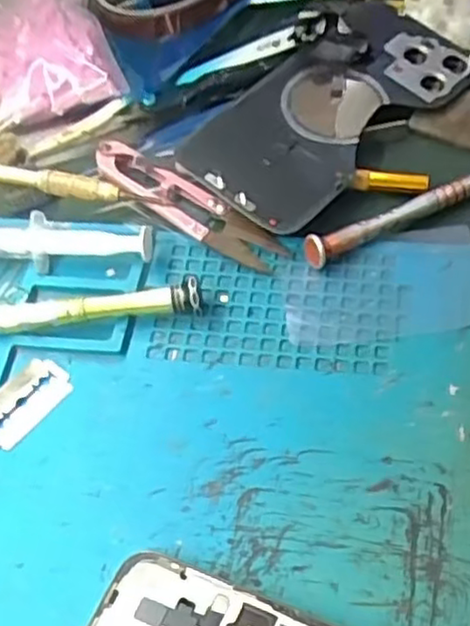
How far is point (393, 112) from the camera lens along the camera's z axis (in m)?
0.344

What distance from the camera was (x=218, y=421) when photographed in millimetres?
263

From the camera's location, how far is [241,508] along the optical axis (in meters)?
0.240

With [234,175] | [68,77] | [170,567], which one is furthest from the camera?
[68,77]

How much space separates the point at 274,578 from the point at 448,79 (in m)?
0.263

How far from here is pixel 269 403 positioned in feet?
0.874

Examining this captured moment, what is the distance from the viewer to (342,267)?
30.1cm

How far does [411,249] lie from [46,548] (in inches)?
7.80

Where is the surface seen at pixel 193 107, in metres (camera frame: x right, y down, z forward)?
(-0.019, -0.097, 0.370)

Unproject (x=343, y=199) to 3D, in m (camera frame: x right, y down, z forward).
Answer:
(0.050, -0.048, 0.318)

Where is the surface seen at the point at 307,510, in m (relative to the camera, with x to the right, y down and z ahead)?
(0.027, 0.074, 0.236)

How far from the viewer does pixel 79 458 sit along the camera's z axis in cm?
26.3

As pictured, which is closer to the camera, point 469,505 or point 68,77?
point 469,505

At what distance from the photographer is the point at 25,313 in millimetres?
292

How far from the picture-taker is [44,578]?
233 mm

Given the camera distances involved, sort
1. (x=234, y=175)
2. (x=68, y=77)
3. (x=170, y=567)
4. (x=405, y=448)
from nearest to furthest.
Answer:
(x=170, y=567) → (x=405, y=448) → (x=234, y=175) → (x=68, y=77)

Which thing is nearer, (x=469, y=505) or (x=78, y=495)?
(x=469, y=505)

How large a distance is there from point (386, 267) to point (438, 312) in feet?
0.107

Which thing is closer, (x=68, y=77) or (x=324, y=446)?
(x=324, y=446)

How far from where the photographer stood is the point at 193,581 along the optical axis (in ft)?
0.712

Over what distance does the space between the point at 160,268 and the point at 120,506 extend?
0.116m

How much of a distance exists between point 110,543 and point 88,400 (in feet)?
0.210

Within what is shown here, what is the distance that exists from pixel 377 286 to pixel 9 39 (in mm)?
241
